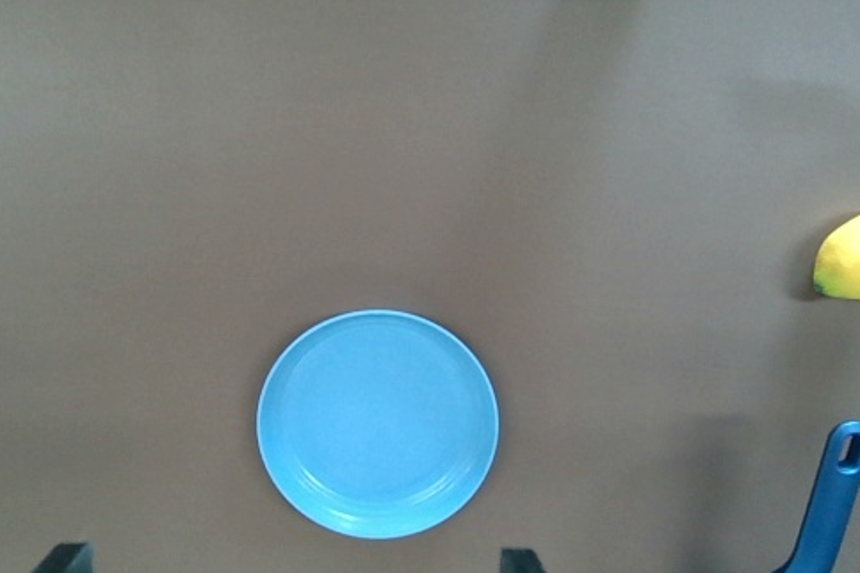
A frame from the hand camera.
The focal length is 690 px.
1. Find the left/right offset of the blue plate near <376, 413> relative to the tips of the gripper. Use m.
0.039 to the right
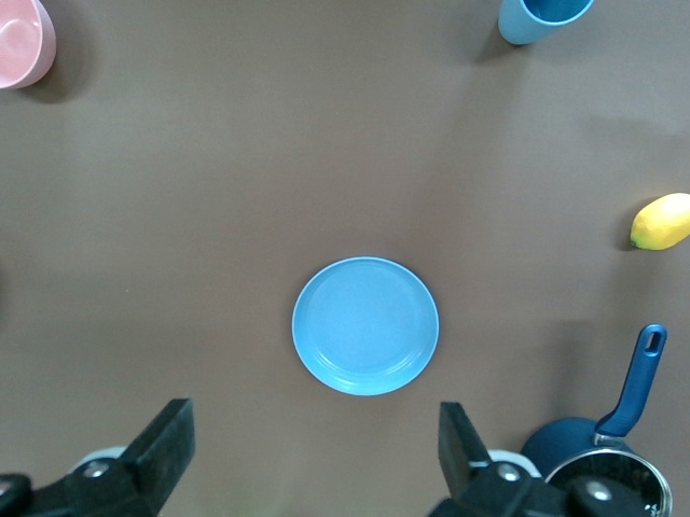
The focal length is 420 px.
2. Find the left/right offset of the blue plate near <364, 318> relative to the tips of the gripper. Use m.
0.039 to the right
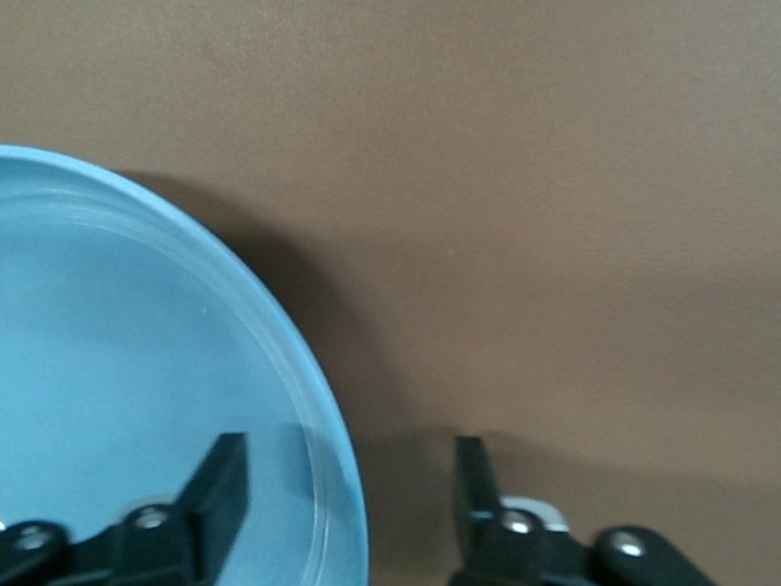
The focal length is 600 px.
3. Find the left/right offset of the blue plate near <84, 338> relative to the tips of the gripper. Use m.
0.082 to the left
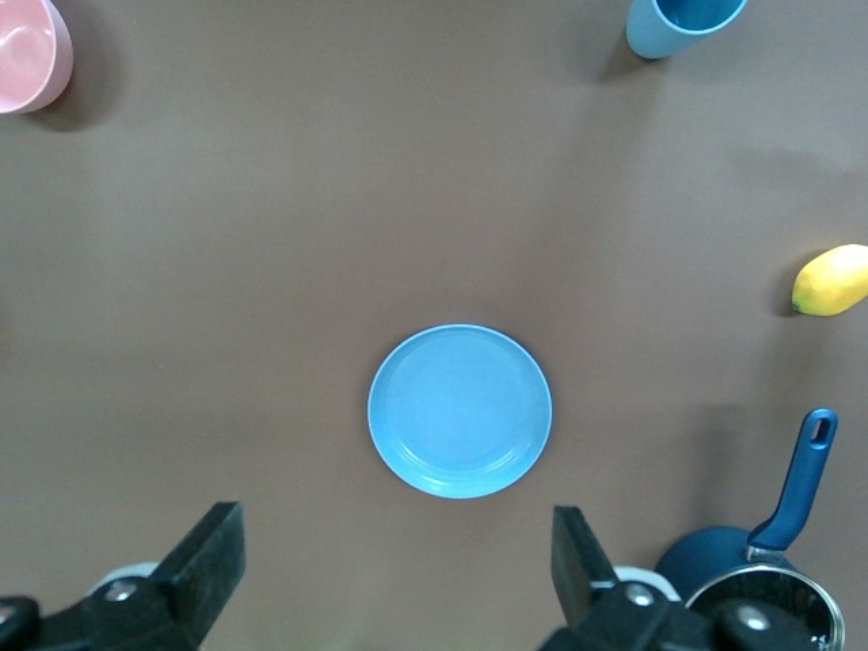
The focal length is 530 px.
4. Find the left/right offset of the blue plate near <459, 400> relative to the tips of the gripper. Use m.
0.039 to the right
